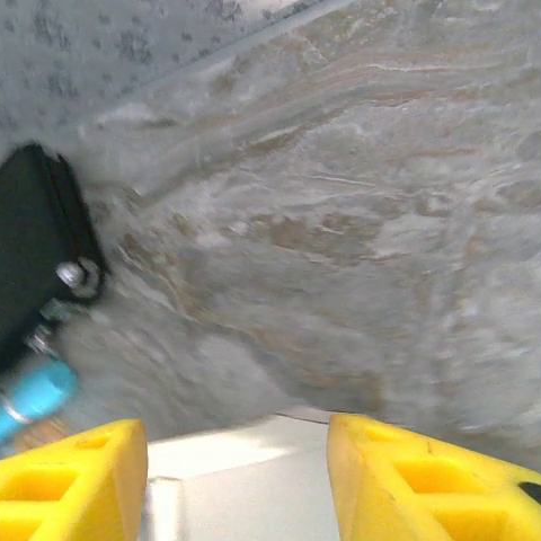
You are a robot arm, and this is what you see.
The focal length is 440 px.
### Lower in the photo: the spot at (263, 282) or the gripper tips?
the gripper tips

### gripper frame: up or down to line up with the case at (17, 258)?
down

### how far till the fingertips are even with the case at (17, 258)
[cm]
35.3

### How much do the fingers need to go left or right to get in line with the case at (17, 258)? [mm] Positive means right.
-225

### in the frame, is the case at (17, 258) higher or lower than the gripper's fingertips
higher

